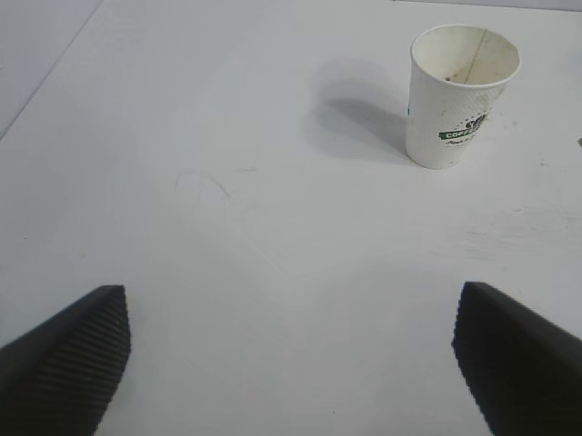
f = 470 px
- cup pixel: (463, 95)
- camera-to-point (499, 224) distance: 0.426 meters
